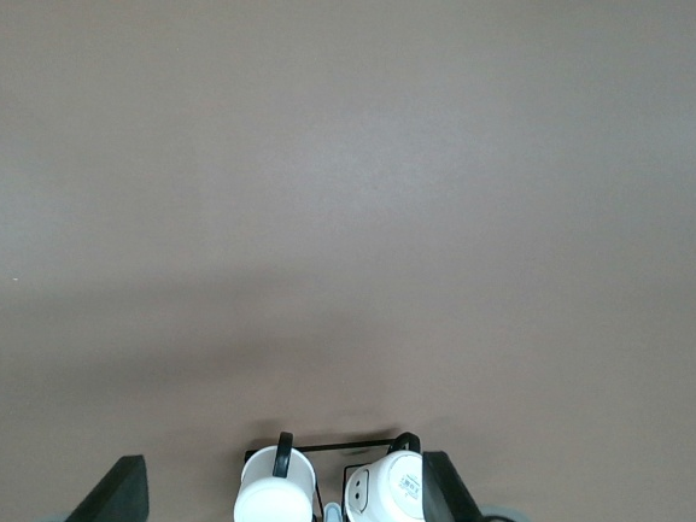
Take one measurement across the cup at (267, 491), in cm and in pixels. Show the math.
Real size ≈ 8.0 cm
Endpoints: (239, 489), (311, 496)
Size in pixels = sqrt((311 - 239)^2 + (496 - 489)^2) = 72 px
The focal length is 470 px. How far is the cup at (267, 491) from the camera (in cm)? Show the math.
Distance = focal length * real size / size in pixels = 470 * 8.0 / 72 = 52.2 cm
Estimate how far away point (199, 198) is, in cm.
59.8
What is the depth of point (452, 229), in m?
0.61
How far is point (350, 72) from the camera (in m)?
0.58
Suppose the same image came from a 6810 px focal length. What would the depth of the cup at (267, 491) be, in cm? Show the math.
Distance = focal length * real size / size in pixels = 6810 * 8.0 / 72 = 756.7 cm
